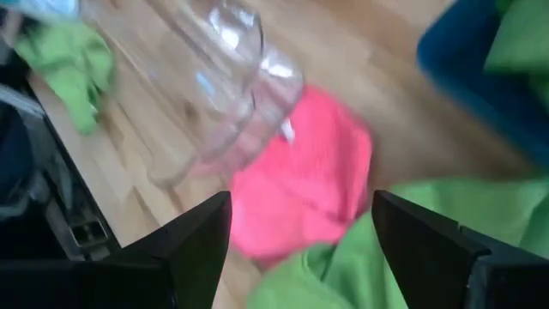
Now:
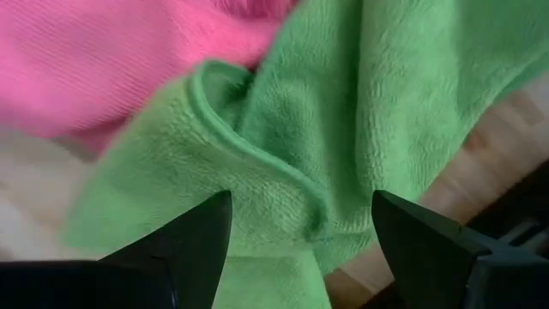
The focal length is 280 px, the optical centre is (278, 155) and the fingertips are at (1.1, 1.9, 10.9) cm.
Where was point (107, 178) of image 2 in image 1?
[270, 284]
